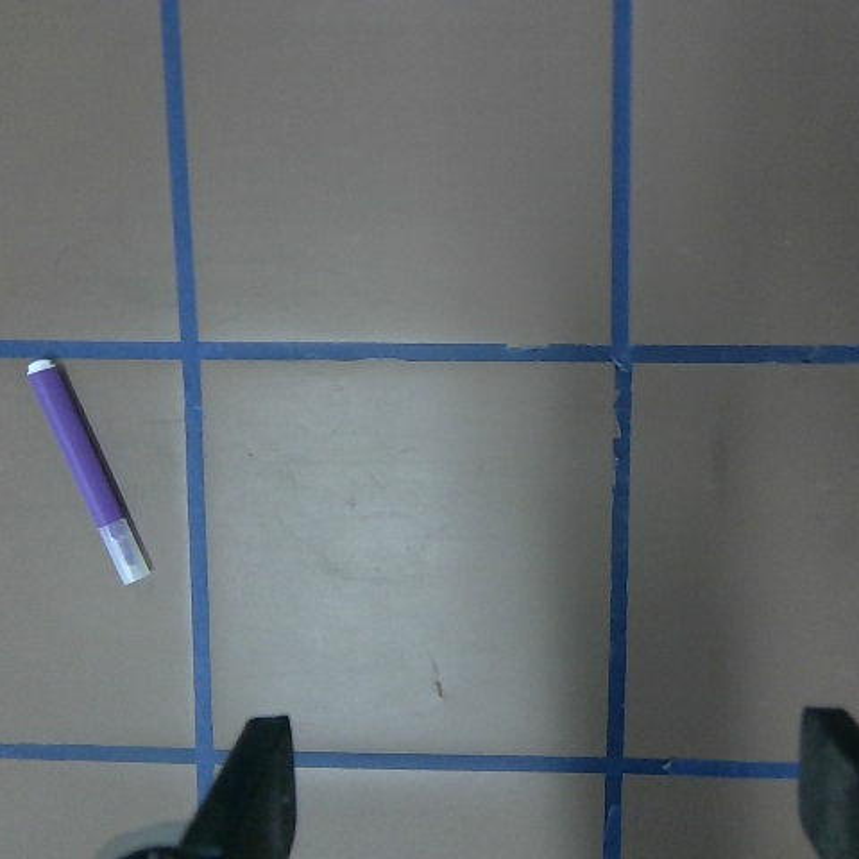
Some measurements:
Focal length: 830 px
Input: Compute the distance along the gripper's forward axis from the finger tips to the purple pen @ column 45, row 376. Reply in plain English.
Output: Around 30.8 cm to go.
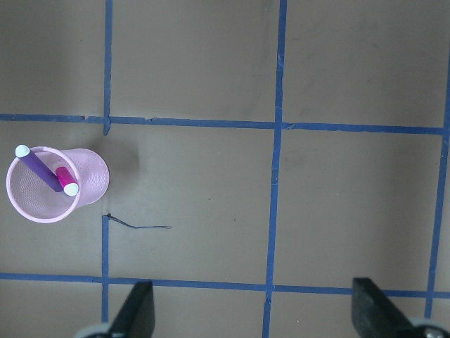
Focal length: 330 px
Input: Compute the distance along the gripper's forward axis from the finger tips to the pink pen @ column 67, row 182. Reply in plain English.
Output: Around 23.4 cm to go.
